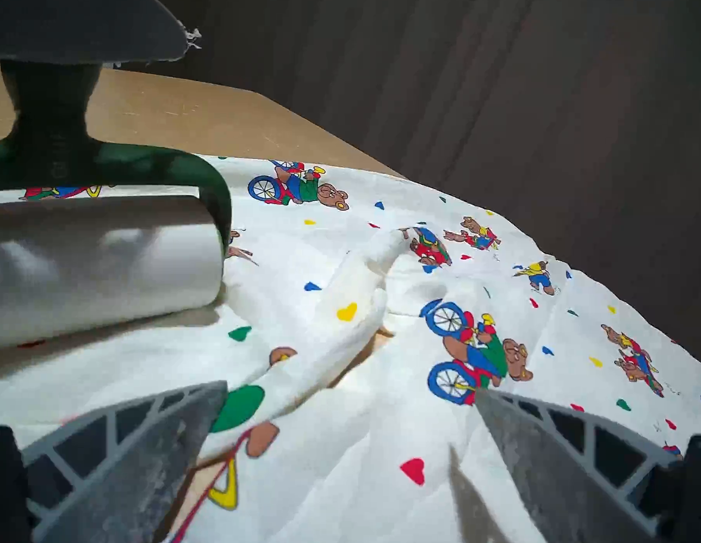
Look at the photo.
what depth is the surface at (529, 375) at Maybe 191 mm.
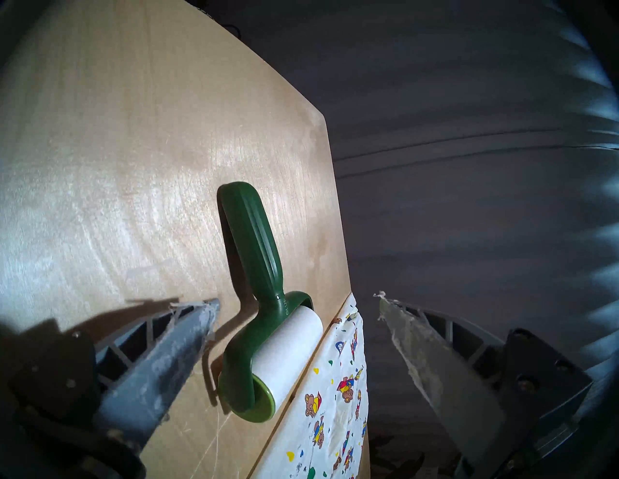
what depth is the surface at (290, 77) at Maybe 1090 mm.
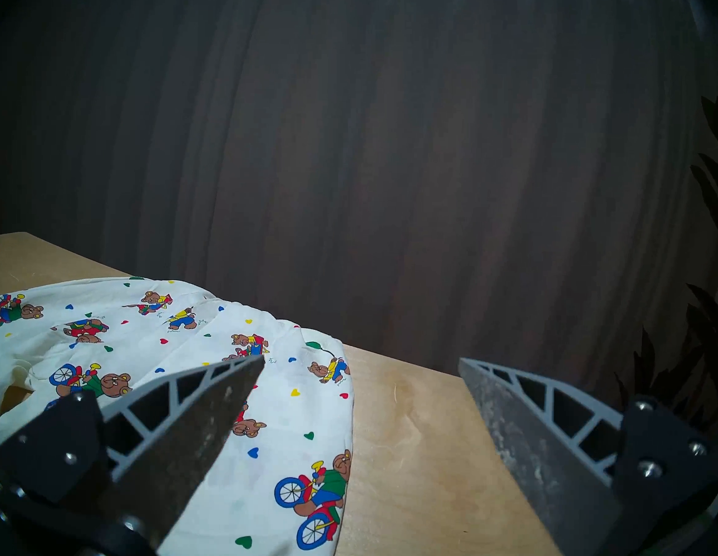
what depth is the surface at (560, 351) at Maybe 934 mm.
